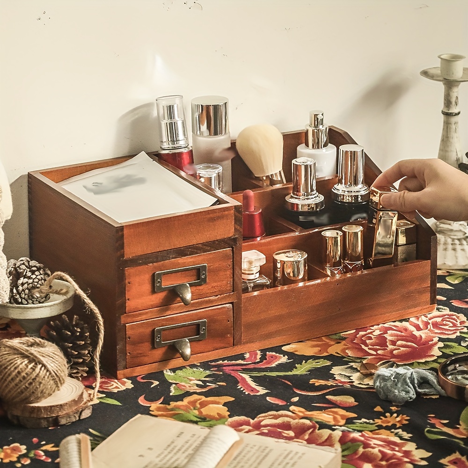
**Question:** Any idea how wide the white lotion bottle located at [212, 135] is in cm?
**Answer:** ~3.9cm

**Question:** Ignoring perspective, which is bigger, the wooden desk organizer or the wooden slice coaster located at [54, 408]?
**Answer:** the wooden desk organizer

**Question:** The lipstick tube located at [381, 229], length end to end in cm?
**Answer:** ~7.8cm

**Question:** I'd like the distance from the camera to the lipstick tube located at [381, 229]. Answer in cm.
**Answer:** ~115.8cm

